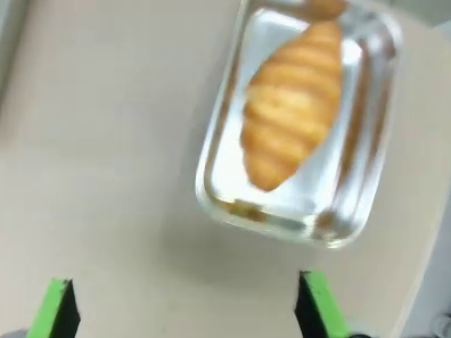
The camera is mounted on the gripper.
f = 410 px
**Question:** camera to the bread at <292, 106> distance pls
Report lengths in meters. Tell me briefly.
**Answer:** The distance from the camera to the bread at <292, 106> is 0.280 meters.

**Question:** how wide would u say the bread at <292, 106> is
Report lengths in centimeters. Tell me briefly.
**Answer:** A grasp on the bread at <292, 106> requires a jaw opening of about 6.8 centimeters.

